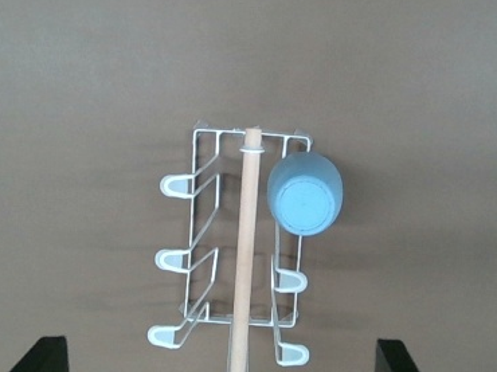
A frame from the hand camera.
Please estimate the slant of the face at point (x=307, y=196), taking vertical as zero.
84°
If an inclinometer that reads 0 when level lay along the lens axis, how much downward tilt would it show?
81°
